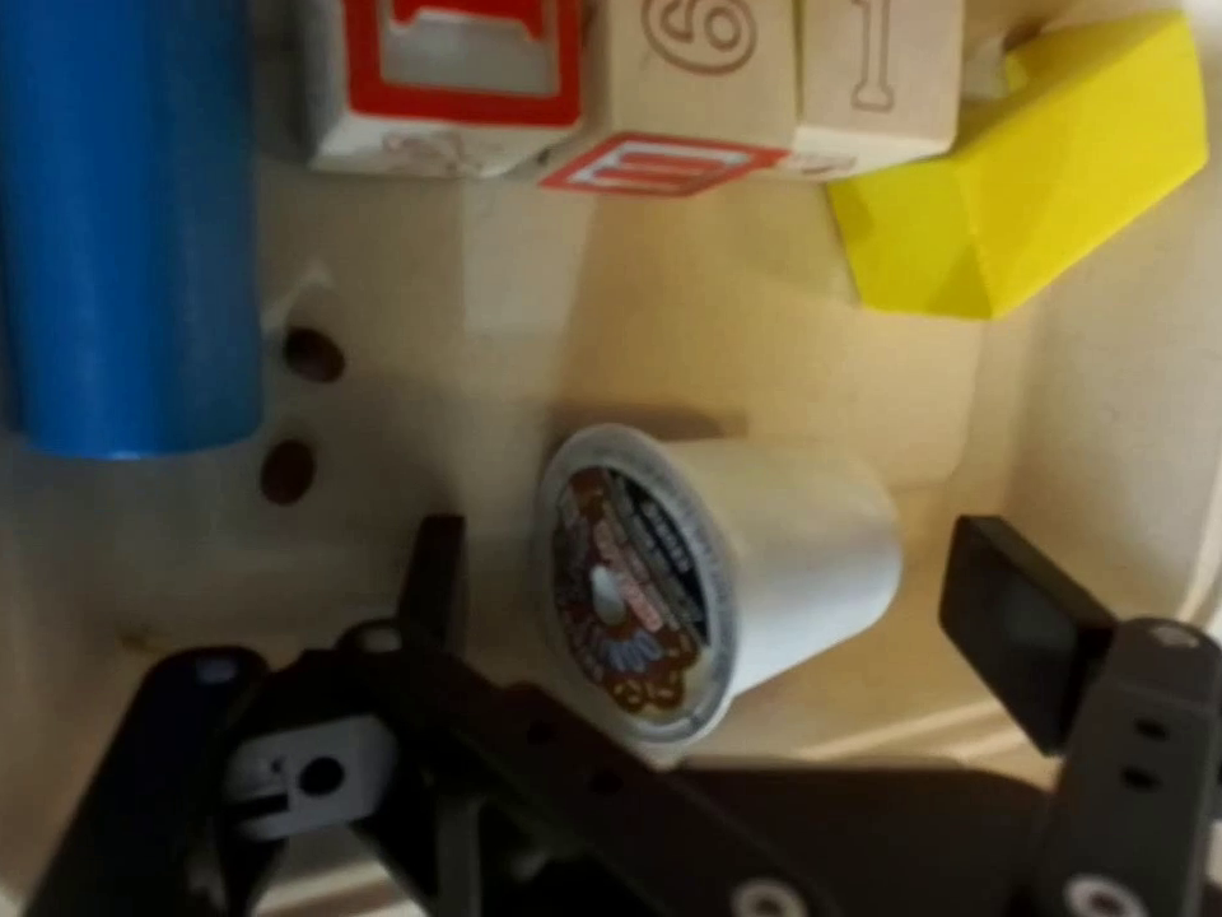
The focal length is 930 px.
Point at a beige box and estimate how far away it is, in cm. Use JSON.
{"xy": [1120, 383], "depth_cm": 19.9}
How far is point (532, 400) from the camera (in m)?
0.160
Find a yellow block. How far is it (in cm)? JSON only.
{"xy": [1031, 180], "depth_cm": 15.4}
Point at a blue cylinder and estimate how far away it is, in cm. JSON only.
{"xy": [127, 242], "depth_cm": 10.9}
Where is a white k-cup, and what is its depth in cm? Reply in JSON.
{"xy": [808, 549], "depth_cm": 13.5}
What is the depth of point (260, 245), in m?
0.136
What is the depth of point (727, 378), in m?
0.176
